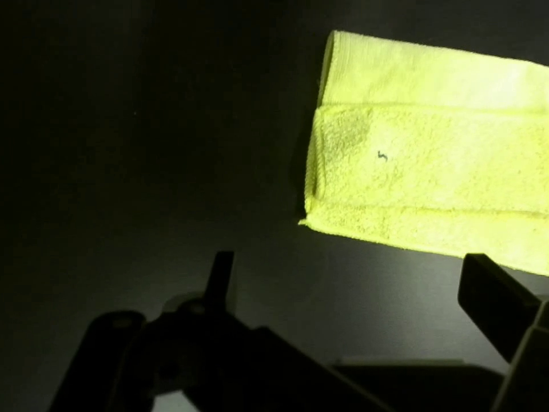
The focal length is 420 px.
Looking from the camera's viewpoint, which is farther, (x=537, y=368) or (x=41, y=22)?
(x=41, y=22)

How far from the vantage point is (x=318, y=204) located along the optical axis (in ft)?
0.94

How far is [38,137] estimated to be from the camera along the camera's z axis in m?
0.27

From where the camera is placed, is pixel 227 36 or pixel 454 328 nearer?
pixel 227 36

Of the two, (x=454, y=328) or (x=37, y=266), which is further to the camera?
(x=454, y=328)

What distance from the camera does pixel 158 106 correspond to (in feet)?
0.91

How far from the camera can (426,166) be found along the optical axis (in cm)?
28.7

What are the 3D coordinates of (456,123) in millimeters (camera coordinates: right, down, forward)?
(123, -56, 287)

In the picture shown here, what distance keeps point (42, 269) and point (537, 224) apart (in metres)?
0.35

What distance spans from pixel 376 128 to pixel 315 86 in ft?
0.17

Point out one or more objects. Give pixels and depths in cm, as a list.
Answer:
- yellow cloth (457, 155): 28.8 cm

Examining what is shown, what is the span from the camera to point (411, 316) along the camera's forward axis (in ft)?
1.03

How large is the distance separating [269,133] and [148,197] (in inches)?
3.62

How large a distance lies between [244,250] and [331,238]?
0.06 m

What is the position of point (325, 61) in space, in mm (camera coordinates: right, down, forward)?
(34, -96, 281)

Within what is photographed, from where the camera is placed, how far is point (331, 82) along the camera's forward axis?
0.911 feet

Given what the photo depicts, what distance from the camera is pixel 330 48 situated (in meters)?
0.28

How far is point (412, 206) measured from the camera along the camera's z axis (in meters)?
0.29
